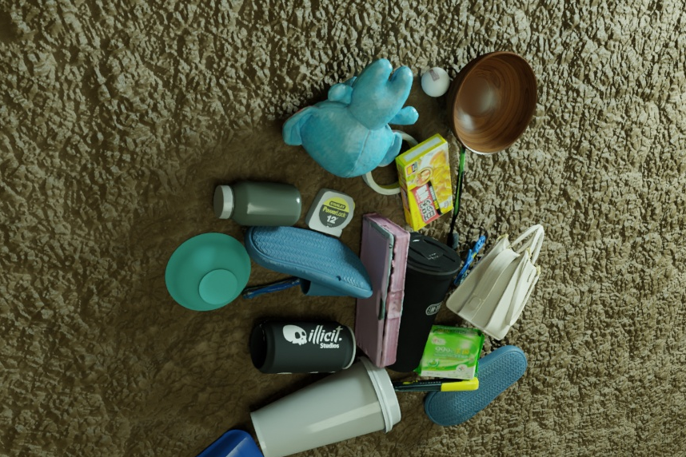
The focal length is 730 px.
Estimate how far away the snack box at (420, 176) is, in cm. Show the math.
Opposite edges: (419, 143), (433, 221)
True span across the view ≈ 11.8 cm
Span in pixels = √((433 − 419)² + (221 − 143)²) = 79 px
Depth = focal length × true span ÷ span in pixels = 730 × 11.8 ÷ 79 = 109.0 cm
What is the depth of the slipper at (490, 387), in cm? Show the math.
Opposite edges: (429, 418), (525, 354)
True span across the view ≈ 21.3 cm
Span in pixels = √((525 − 429)² + (418 − 354)²) = 115 px
Depth = focal length × true span ÷ span in pixels = 730 × 21.3 ÷ 115 = 135.2 cm
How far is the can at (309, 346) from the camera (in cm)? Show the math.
Opposite edges: (248, 346), (356, 346)
True span across the view ≈ 16.4 cm
Span in pixels = 356 − 248 = 108 px
Depth = focal length × true span ÷ span in pixels = 730 × 16.4 ÷ 108 = 110.9 cm
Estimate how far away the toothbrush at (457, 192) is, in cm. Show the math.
Opposite edges: (462, 147), (452, 248)
True span across the view ≈ 16.2 cm
Span in pixels = √((462 − 452)² + (248 − 147)²) = 101 px
Depth = focal length × true span ÷ span in pixels = 730 × 16.2 ÷ 101 = 117.1 cm
